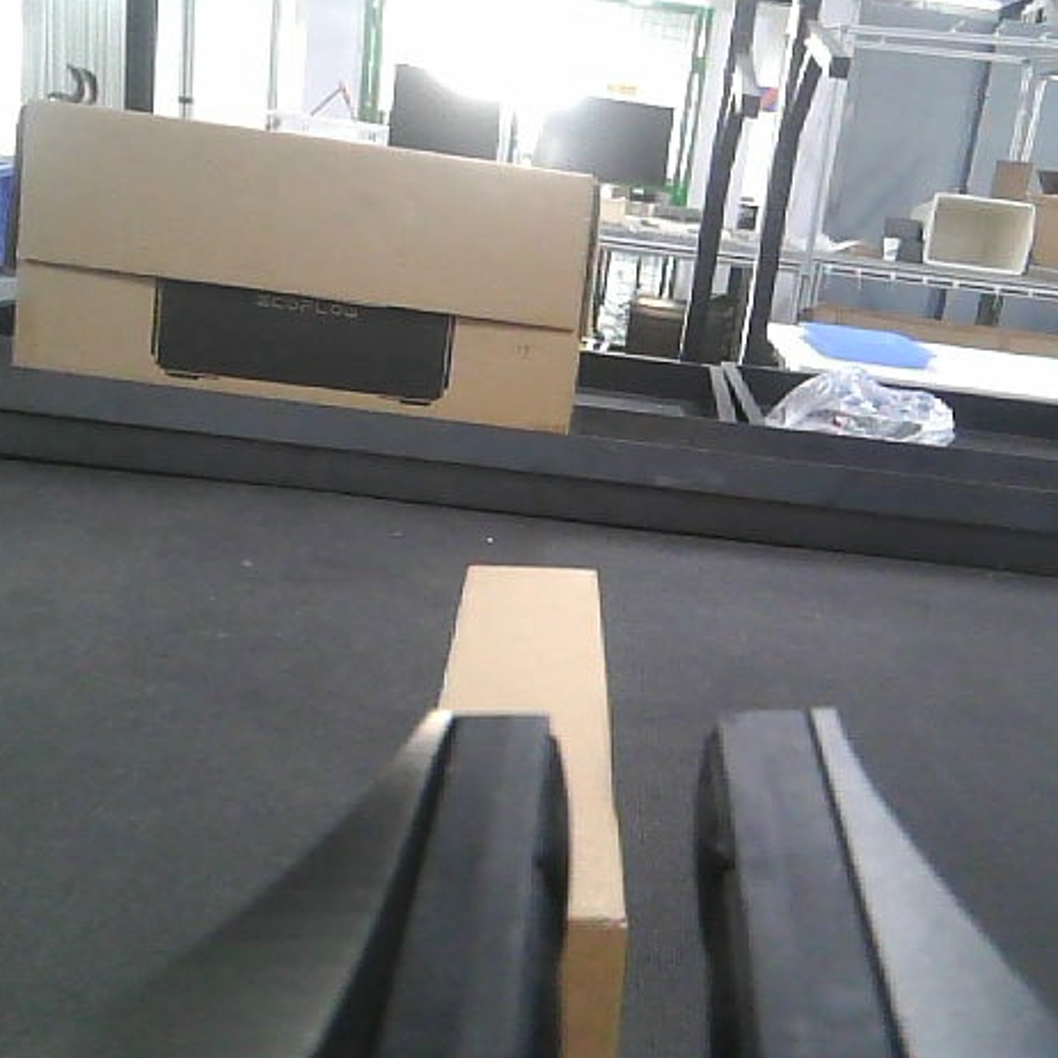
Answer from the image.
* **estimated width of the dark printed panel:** 7.4cm.
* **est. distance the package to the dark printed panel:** 66.7cm.
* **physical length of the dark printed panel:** 24.9cm.
